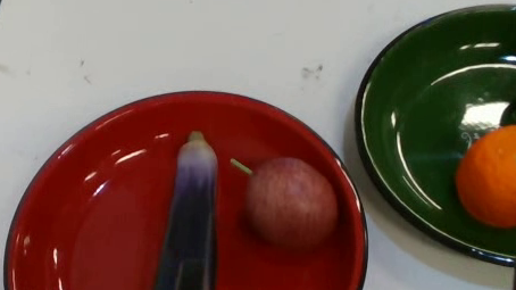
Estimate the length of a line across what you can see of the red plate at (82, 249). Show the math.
True span ≈ 24.1 cm
Edges: (15, 216), (366, 241)
Span in pixels = √((366 - 15)² + (241 - 216)²) = 352 px
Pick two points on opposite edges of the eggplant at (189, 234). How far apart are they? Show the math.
True span ≈ 3.3 cm
Edges: (167, 234), (215, 236)
Span in pixels = √((215 - 167)² + (236 - 234)²) = 48 px
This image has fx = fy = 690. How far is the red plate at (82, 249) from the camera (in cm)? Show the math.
Distance from the camera = focal length · true span / span in pixels = 690 · 24.1 / 352 = 47.2 cm
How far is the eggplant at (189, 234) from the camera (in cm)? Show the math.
Distance from the camera = focal length · true span / span in pixels = 690 · 3.3 / 48 = 47.4 cm
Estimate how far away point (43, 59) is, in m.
0.60
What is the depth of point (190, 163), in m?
0.50
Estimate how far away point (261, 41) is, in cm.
59.0
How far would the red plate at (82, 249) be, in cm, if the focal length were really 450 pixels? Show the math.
Distance from the camera = focal length · true span / span in pixels = 450 · 24.1 / 352 = 30.8 cm
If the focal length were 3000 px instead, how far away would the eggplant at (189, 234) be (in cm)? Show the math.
Distance from the camera = focal length · true span / span in pixels = 3000 · 3.3 / 48 = 206.2 cm
